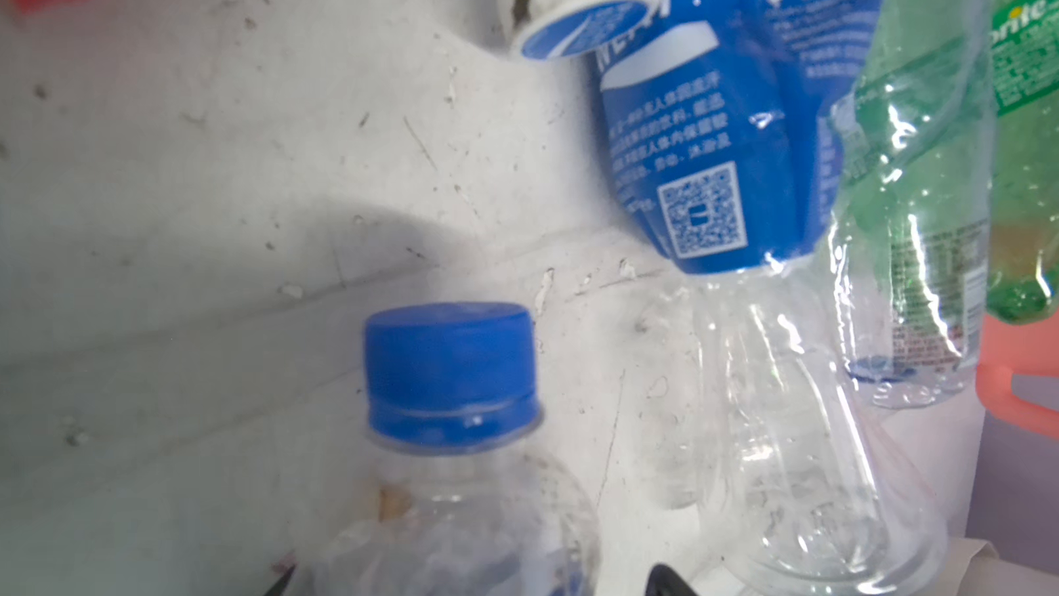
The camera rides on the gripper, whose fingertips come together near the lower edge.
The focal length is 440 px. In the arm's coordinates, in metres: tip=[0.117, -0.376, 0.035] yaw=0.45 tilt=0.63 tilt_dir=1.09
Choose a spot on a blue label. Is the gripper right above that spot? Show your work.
Blue label: pixel (579, 32)
Where the gripper would land: (434, 543)
Offset right in the image: about 0.018 m
Offset up in the image: about 0.107 m
Image right, in the arm's axes = (cos(yaw), sin(yaw)) = (cos(0.45), sin(0.45)) = (0.900, 0.435)
Image up, in the arm's axes = (-sin(yaw), cos(yaw)) = (-0.435, 0.900)
Move = offset right * image right + offset up * image up = 0.018 * (0.900, 0.435) + 0.107 * (-0.435, 0.900) = (-0.030, 0.104) m
Target = tip + move = (0.117, -0.376) + (-0.030, 0.104) = (0.087, -0.272) m
Length of the move = sqrt((-0.030)^2 + 0.104^2) = 0.108 m
Lined up (within 0.02 m)? 0.108 >= 0.02, so no
